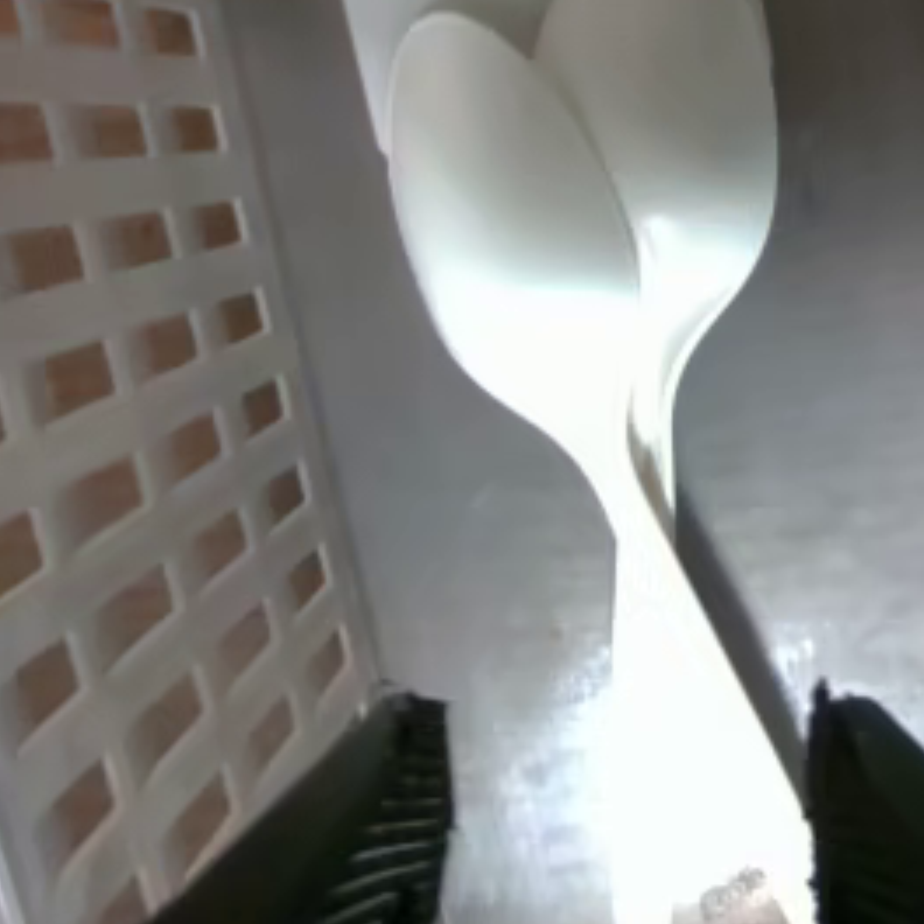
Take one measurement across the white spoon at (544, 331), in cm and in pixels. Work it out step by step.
Real span ≈ 14.2 cm
Endpoints: (449, 14), (702, 855)
Span in pixels = √((702 − 449)² + (855 − 14)²) = 878 px
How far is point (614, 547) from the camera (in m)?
0.18
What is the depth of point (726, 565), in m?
0.18
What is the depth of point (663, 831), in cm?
19.2
